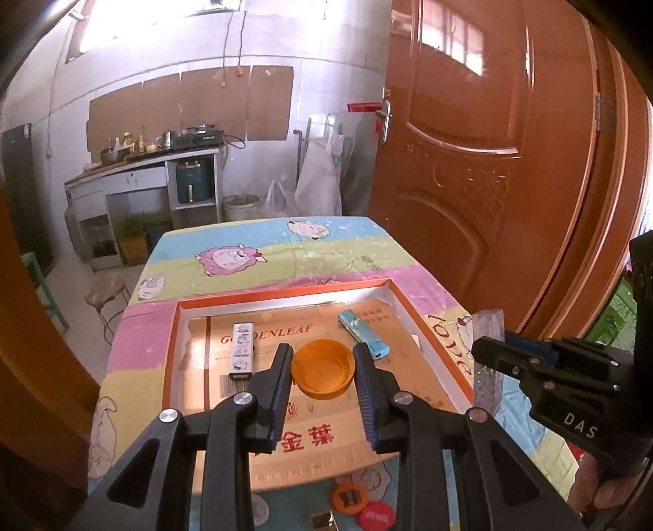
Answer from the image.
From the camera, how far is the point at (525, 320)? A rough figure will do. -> 47 cm.
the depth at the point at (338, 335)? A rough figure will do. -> 30 cm.
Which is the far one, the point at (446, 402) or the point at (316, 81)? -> The point at (316, 81).
